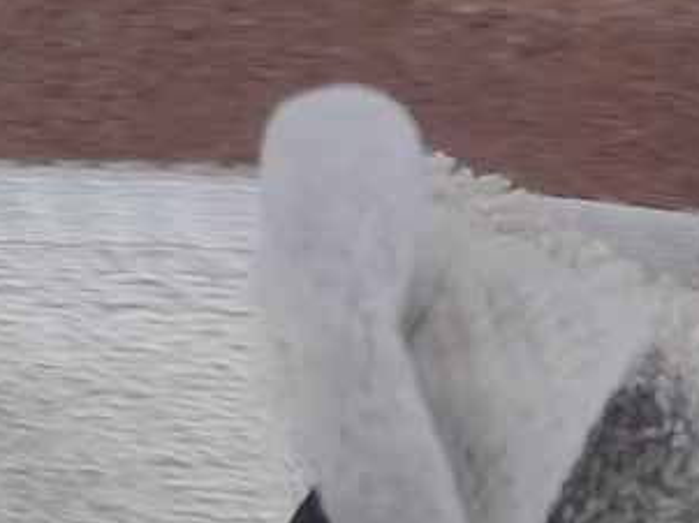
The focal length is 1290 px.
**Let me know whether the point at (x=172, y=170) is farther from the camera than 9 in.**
No.

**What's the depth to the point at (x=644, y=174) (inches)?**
6.0 in.

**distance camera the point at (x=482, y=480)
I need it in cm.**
9.0 cm.

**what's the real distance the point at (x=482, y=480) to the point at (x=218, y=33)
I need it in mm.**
81 mm.

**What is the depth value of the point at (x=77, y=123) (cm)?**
15.6 cm.

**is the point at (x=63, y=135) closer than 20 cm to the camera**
Yes.

